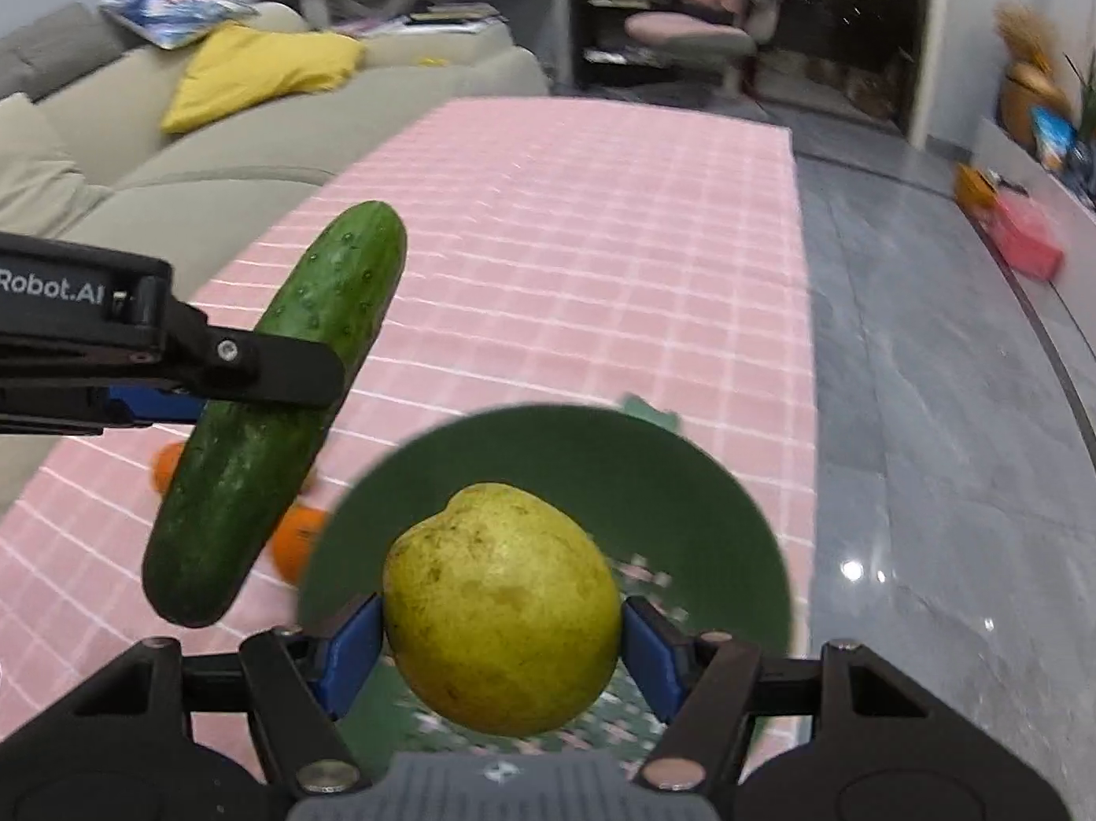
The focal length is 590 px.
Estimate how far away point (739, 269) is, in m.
0.50
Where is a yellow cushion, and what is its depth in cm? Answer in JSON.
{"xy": [260, 71], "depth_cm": 104.8}
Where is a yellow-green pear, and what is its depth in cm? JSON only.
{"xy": [504, 605], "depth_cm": 11.4}
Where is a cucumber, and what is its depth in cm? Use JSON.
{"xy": [284, 417], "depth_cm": 14.4}
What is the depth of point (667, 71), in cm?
209.6
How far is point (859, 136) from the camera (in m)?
1.96
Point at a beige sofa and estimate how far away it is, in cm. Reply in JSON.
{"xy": [119, 149], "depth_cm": 94.6}
